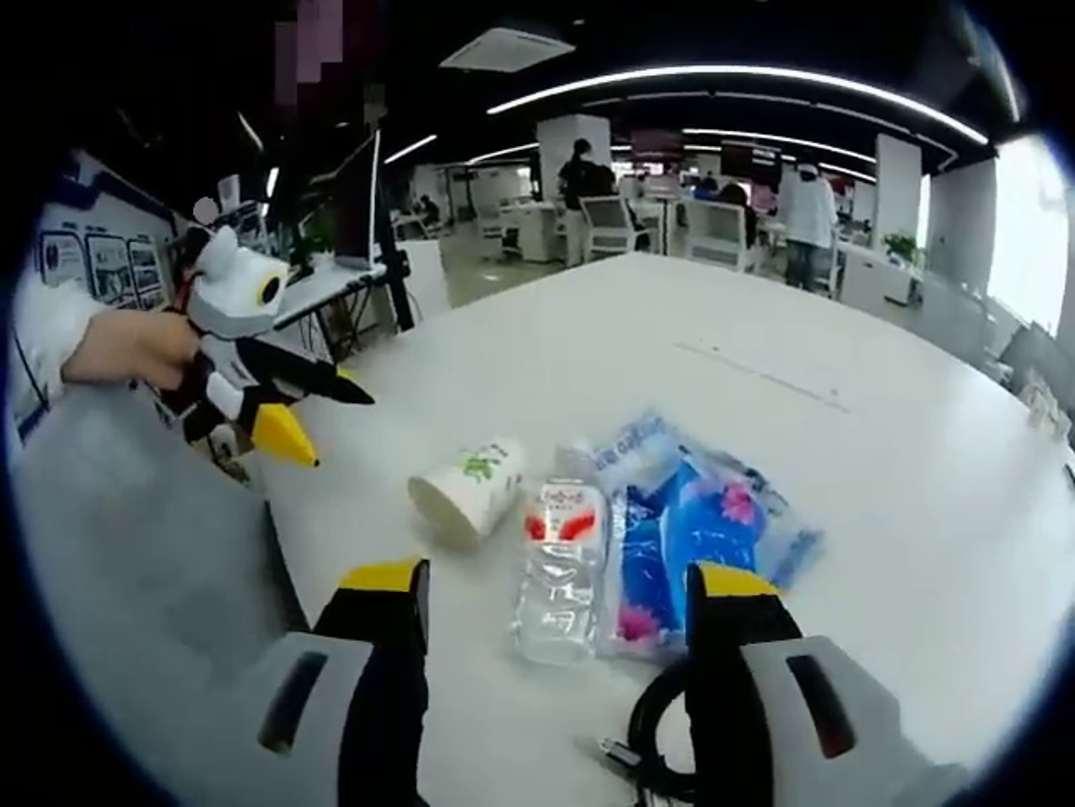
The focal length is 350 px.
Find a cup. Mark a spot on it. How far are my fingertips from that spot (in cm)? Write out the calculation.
Where the fingertips would meet: pixel (583, 552), depth ~ 12.8 cm
Cup: pixel (464, 495), depth ~ 23.0 cm
Ahead = object depth - fingertip depth = 23.0 - 12.8 = 10.2 cm
Right of the fingertips ~ -7.2 cm
Down from the fingertips ~ 0.4 cm
Total distance = sqrt(ahead**2 + right**2 + down**2) = sqrt(10.2**2 + (-7.2)**2 + 0.4**2) = 12.5 cm
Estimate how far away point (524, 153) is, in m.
4.91
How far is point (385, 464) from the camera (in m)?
0.34
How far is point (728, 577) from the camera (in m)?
0.09
